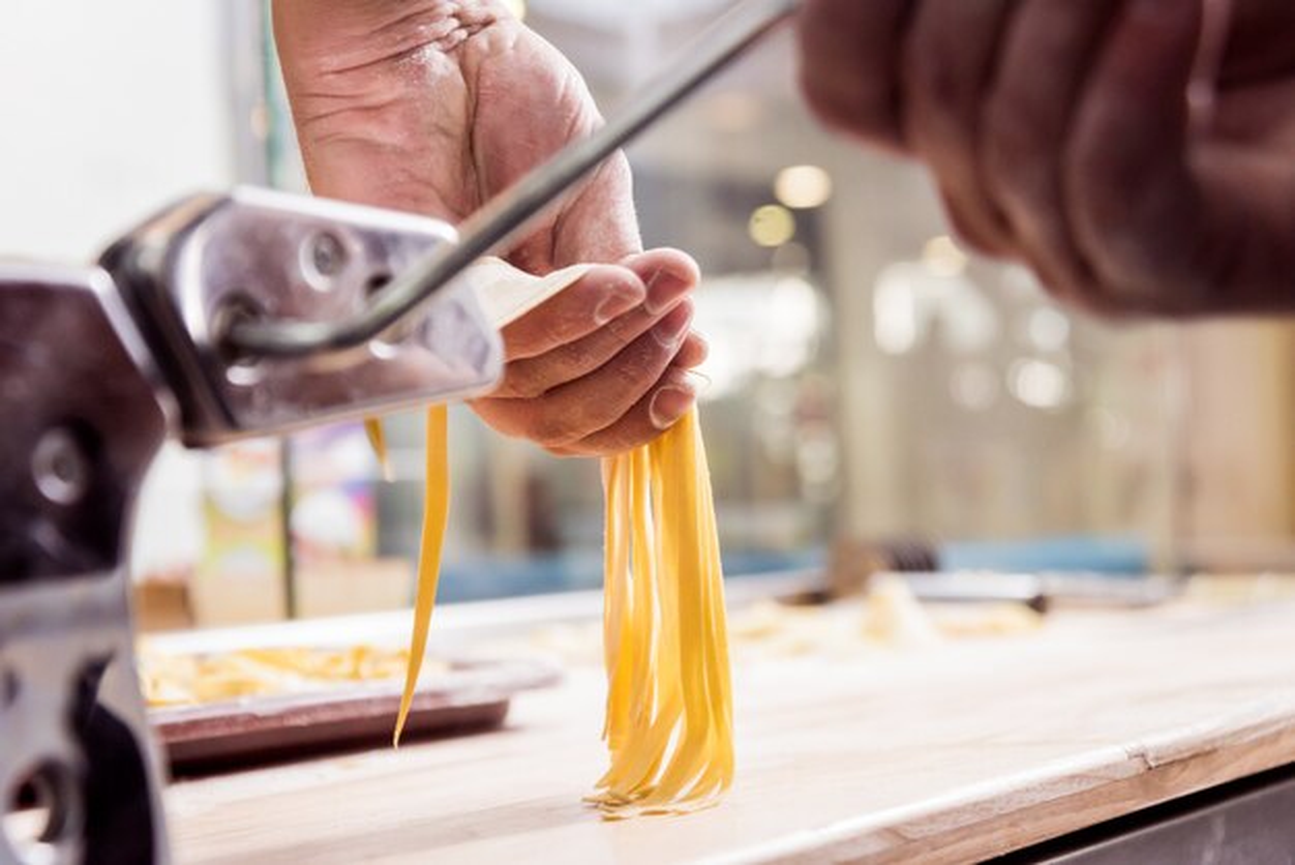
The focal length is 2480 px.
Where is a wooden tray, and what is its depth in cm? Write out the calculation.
Position in the image: (340, 717)
Edges: (162, 746), (559, 679)
Size in the image = √((559 − 162)² + (746 − 679)²) = 403 px
Physical size ≈ 26.0 cm
Depth = focal length × physical size / size in the image = 2480 × 26.0 / 403 = 160.0 cm
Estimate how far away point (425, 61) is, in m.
1.55
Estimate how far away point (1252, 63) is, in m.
0.98
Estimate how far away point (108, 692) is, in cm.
104.3
